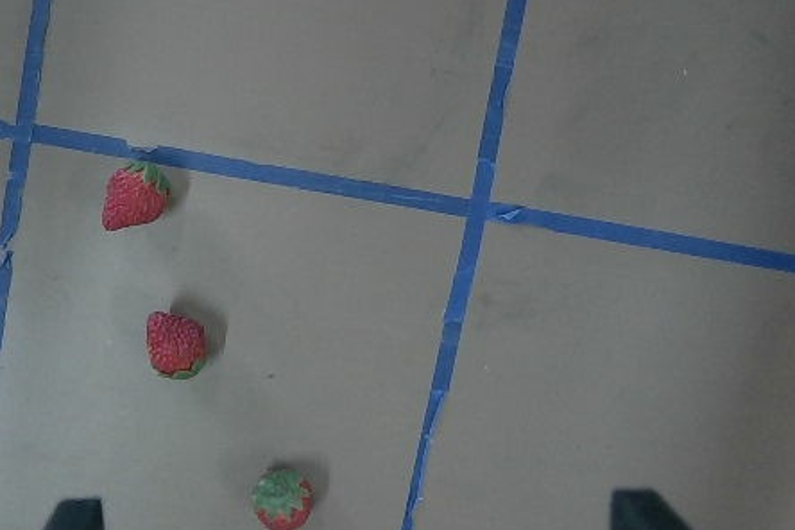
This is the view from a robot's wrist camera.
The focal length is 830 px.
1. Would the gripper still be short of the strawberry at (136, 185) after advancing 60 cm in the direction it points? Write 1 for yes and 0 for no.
0
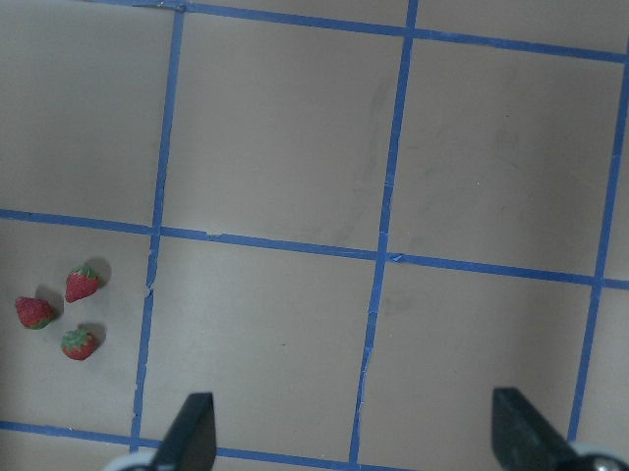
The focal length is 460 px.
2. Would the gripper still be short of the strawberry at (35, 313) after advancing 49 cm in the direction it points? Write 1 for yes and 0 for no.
0
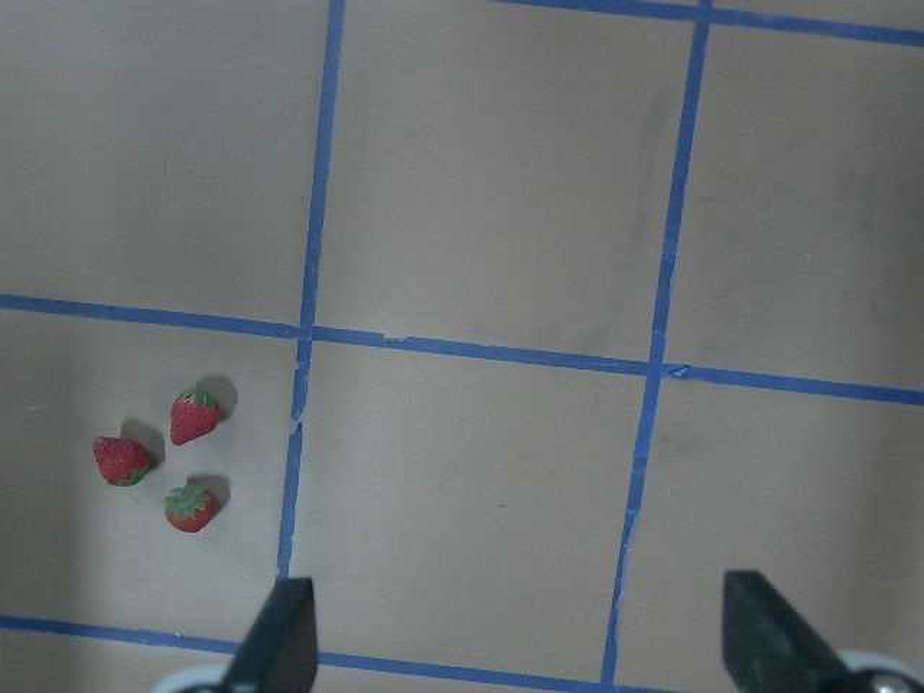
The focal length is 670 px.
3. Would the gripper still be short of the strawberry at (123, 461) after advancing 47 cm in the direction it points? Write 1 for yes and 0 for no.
0
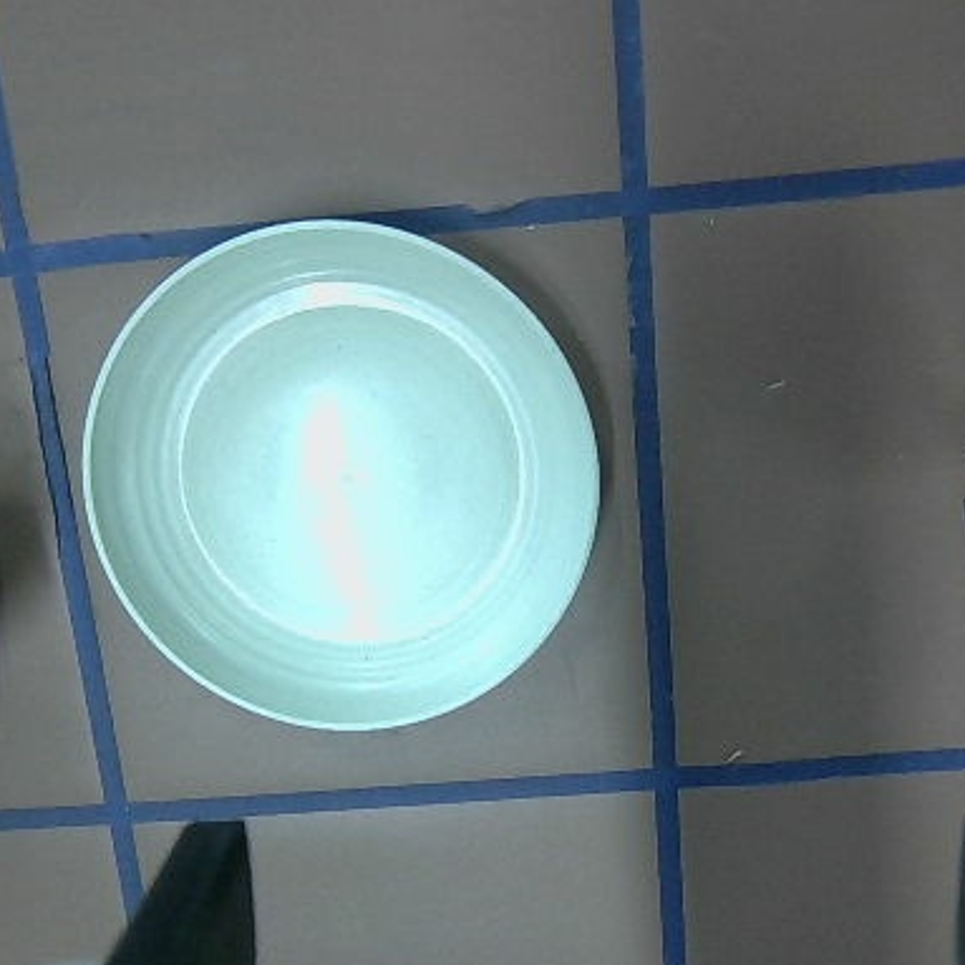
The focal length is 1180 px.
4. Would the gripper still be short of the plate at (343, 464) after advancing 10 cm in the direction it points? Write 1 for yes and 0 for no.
1
